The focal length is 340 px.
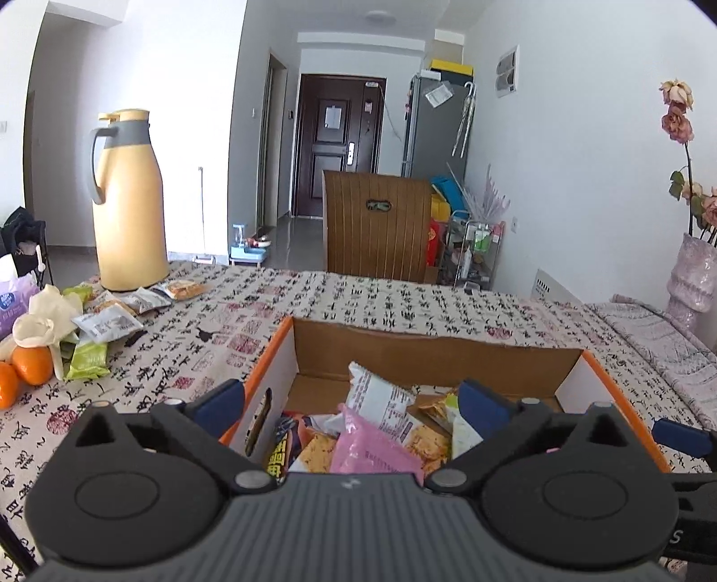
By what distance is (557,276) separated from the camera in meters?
1.277

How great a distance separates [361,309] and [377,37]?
174.66 inches

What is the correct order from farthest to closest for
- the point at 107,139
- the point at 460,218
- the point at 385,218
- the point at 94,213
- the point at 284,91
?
the point at 284,91 → the point at 460,218 → the point at 385,218 → the point at 94,213 → the point at 107,139

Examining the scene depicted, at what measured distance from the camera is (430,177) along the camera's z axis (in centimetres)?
278.5

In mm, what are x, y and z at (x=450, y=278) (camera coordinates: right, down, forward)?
(649, -142, 2155)

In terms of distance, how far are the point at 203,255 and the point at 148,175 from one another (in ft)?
7.870

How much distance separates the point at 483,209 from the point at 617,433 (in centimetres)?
244.4

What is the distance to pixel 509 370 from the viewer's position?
0.319 metres

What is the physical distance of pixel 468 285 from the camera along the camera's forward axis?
2028 mm

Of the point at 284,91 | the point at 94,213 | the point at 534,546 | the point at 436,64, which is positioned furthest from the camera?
the point at 284,91

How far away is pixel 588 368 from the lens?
0.286m

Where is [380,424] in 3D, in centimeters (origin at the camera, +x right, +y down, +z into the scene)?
(1.9, 8.5, 21.6)

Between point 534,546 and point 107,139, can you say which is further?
point 107,139

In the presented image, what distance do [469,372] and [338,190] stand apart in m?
0.869

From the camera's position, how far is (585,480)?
1.91 inches

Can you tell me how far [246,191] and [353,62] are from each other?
2537mm

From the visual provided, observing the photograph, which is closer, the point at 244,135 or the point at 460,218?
the point at 460,218

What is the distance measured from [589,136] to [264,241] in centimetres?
263.3

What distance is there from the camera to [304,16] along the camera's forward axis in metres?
2.833

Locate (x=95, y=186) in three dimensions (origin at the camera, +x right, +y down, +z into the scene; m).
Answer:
(-0.395, -0.175, 0.381)

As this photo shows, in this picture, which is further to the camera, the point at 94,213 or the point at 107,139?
the point at 94,213

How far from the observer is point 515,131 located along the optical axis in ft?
5.555

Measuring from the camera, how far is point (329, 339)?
326 millimetres
